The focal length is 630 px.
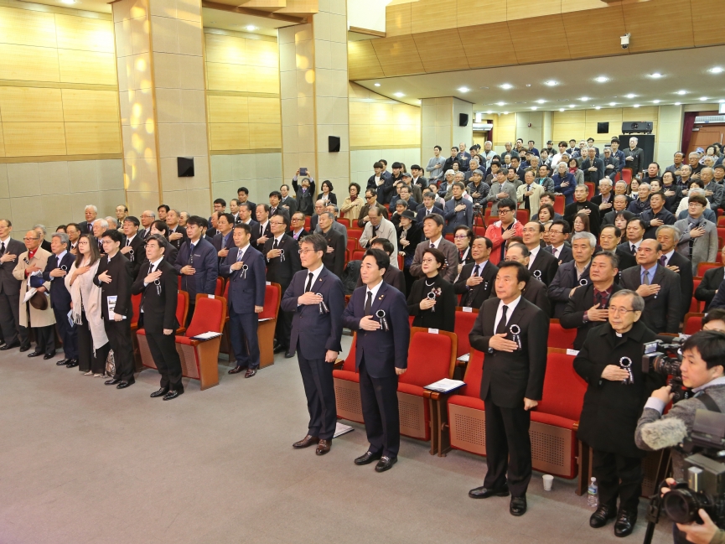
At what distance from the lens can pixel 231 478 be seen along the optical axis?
4.51 m

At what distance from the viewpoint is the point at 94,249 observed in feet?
21.8

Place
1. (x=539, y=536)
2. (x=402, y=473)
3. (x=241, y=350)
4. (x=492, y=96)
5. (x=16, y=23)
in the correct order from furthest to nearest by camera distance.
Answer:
(x=492, y=96)
(x=16, y=23)
(x=241, y=350)
(x=402, y=473)
(x=539, y=536)

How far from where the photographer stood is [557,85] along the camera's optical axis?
16949mm

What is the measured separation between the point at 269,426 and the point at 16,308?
4521mm

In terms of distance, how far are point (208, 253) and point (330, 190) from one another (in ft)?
14.1

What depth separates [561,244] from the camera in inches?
235

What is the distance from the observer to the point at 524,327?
3802 millimetres

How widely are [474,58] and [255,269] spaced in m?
10.4

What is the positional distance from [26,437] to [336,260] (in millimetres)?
3742

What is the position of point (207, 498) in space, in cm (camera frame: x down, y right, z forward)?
(153, -105, 424)

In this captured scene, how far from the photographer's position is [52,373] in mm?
7075

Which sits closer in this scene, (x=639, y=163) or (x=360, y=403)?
(x=360, y=403)

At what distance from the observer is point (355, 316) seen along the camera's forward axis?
4.63 meters

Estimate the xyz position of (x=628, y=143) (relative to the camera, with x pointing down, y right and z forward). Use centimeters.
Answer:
(-438, 908, 2169)

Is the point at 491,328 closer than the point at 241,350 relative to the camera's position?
Yes

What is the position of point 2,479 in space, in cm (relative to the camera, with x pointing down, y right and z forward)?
(154, -268, 465)

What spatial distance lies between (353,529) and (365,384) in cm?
107

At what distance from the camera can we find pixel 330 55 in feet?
44.0

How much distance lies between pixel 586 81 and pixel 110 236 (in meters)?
13.9

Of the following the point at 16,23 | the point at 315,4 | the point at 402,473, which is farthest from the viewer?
the point at 315,4

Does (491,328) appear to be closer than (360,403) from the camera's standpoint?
Yes

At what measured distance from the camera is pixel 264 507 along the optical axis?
4.10 m
